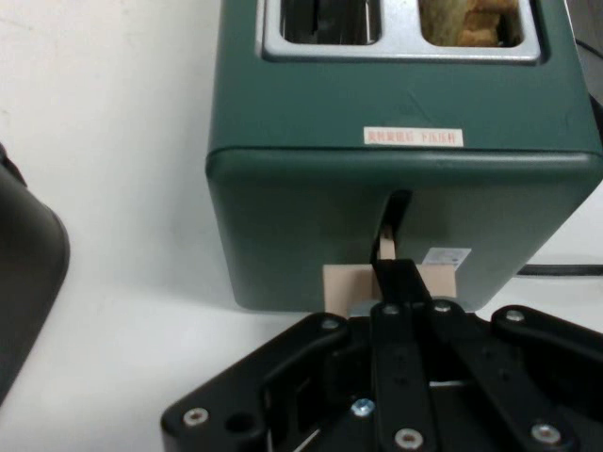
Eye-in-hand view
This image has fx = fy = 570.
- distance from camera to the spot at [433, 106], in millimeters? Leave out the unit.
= 178
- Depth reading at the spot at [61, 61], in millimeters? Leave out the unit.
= 389
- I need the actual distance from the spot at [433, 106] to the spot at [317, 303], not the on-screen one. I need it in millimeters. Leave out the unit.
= 139
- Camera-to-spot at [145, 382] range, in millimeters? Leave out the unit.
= 294
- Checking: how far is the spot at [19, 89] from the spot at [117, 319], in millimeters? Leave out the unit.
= 179
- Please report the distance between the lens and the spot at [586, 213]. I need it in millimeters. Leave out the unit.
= 336
